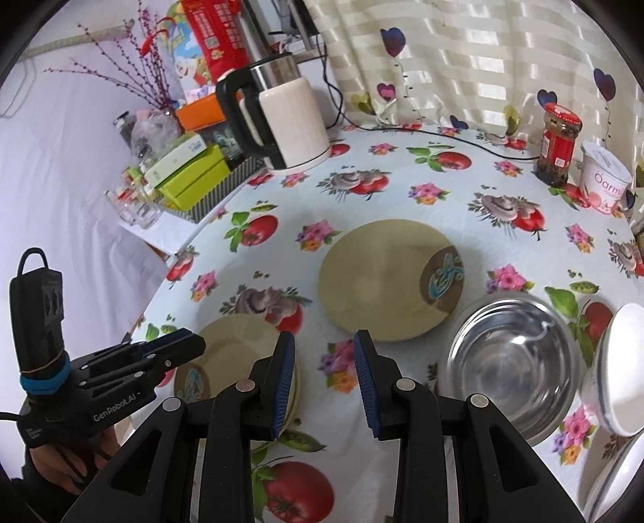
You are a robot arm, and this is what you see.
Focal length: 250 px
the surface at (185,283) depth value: 362 mm
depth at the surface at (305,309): 264 mm
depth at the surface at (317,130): 416 mm
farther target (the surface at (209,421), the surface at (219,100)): the surface at (219,100)
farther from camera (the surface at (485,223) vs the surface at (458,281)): the surface at (485,223)
